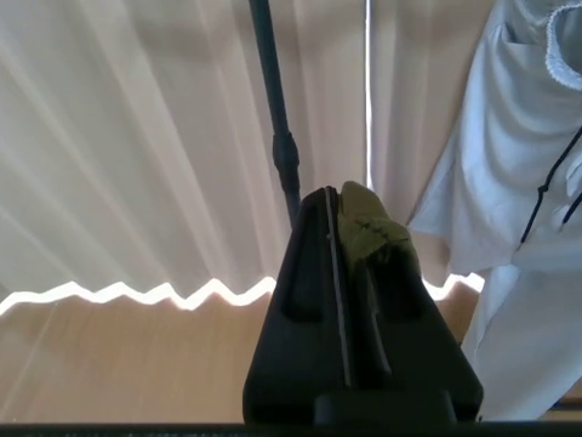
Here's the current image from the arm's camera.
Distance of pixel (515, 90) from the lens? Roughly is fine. Depth: 46 cm.
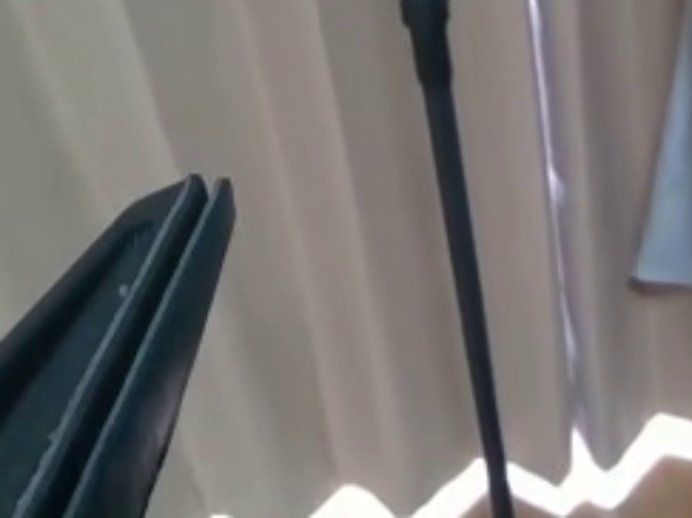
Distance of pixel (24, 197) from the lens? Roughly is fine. Depth: 93 cm.
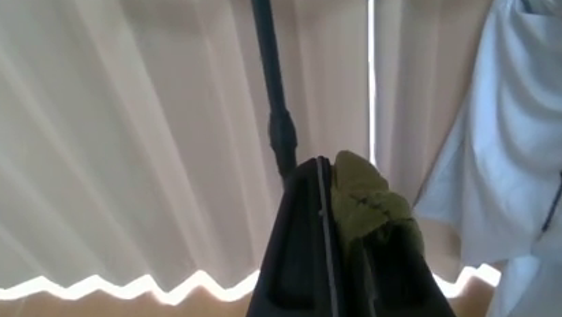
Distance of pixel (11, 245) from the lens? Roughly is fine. Depth: 108 cm.
